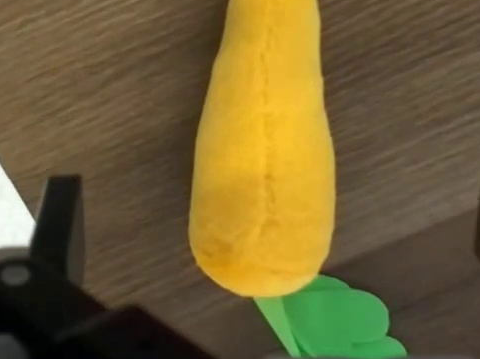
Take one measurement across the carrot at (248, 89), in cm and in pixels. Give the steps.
Physical size ≈ 3.1 cm
Edges: (207, 88), (324, 93)
Size in pixels = √((324 − 207)² + (93 − 88)²) = 117 px
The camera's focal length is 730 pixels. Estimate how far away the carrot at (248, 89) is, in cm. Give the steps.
Distance = focal length × physical size / size in pixels = 730 × 3.1 / 117 = 19.3 cm
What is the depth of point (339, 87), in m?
0.226
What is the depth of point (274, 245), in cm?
17.9
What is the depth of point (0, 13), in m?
0.222
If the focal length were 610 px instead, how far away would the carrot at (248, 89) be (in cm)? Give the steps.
Distance = focal length × physical size / size in pixels = 610 × 3.1 / 117 = 16.2 cm
